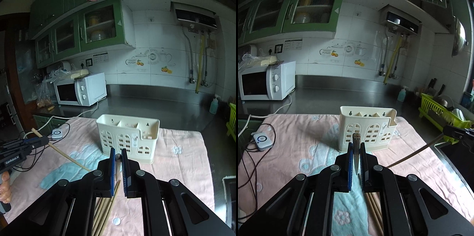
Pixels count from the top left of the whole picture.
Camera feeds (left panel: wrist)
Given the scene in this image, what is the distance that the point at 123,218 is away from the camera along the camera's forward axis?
7.69 inches

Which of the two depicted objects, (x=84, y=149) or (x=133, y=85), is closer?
(x=84, y=149)

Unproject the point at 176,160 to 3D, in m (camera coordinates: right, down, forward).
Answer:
(0.213, 0.153, 0.346)

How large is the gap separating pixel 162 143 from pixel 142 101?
0.557 metres

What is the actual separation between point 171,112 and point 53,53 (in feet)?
3.832

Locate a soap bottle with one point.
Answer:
(214, 105)

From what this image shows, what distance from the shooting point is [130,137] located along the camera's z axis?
12.71 inches

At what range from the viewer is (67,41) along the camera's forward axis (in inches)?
29.58

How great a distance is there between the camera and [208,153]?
354mm

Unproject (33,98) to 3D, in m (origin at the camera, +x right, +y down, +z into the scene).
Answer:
(-1.096, -0.274, 1.144)

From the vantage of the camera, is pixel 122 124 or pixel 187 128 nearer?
pixel 122 124

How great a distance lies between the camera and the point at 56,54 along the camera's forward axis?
82.8 cm

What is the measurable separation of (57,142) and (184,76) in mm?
1073

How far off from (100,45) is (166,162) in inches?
31.78

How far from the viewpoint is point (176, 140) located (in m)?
0.444

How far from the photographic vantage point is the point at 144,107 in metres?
0.819

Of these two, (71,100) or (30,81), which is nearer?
(71,100)

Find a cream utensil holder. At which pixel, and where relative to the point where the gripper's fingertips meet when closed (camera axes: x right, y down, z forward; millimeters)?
[128,138], offset (31, 17, 199)

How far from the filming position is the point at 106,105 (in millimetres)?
928
